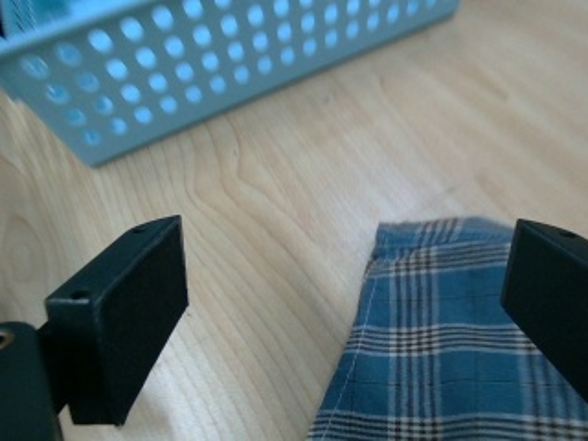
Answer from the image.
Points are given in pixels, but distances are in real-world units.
Operator: how far apart the spot at <245, 135> and the spot at <438, 236>
Robot: 12.9 cm
Operator: How far does the spot at <364, 228> lie from the point of view of this shot?
Robot: 19.7 cm
Operator: How far into the scene is the spot at <298, 287>, counting from the camera?
Robot: 18.5 cm
Operator: dist the spot at <193, 304> to the spot at <364, 228>?
Robot: 8.9 cm
